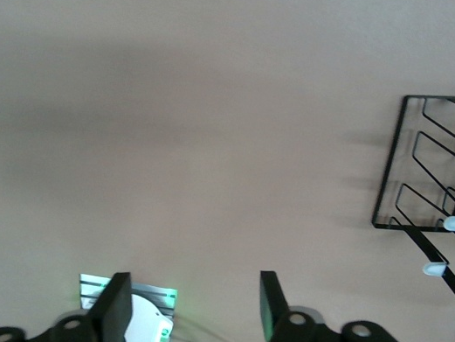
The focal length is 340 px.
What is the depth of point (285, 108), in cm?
49.9
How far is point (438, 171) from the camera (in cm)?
52.6
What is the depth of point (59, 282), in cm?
67.7
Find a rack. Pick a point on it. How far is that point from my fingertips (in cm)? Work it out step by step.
Where the fingertips would meet: at (196, 286), depth: about 16.4 cm
Rack: at (437, 190), depth: about 53.9 cm
Ahead = object depth - fingertip depth = 53.9 - 16.4 = 37.5 cm
Right of the fingertips: about 36.3 cm
Down from the fingertips: about -1.2 cm
Distance = sqrt(ahead^2 + right^2 + down^2) = sqrt(37.5^2 + 36.3^2 + (-1.2)^2) = 52.2 cm
